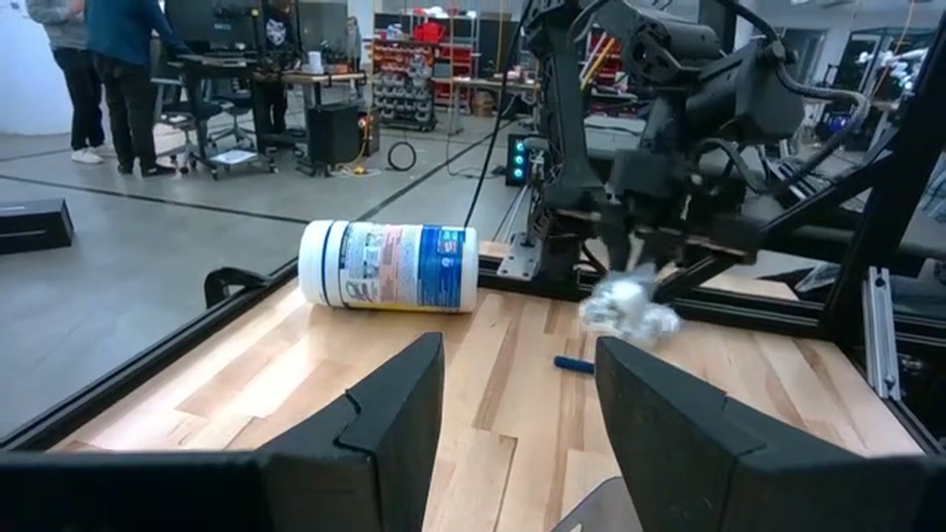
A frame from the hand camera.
### Suppose the lumpy packet @ column 630, row 305 was the goal and the gripper had been traveling to the left as the camera sees it. Has it overshot or stopped short?
Overshot.

### Would telling the robot to swing its gripper leftward in the camera frame send it toward it or away from it, with respect to the lumpy packet @ column 630, row 305?
Away from it.

